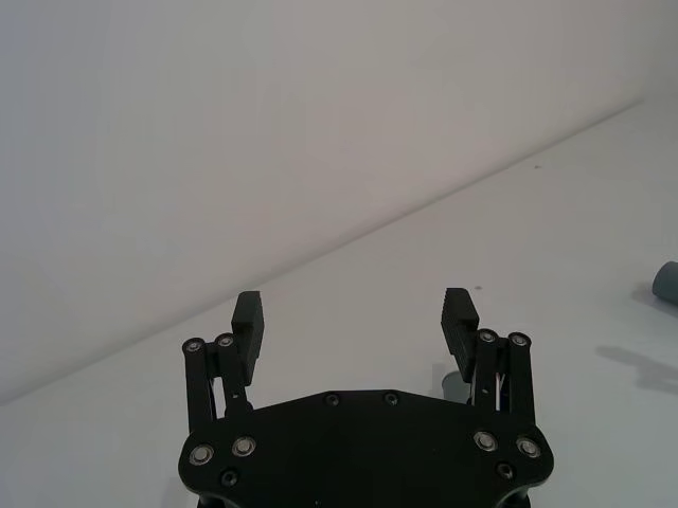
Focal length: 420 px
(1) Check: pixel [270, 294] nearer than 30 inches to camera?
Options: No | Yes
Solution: Yes
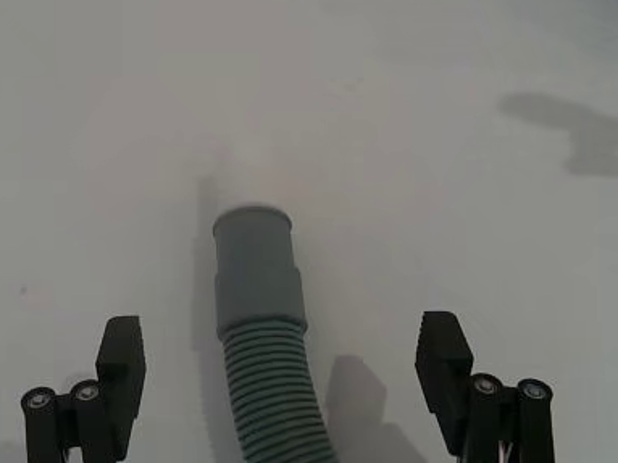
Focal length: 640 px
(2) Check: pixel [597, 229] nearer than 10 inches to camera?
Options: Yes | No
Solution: Yes
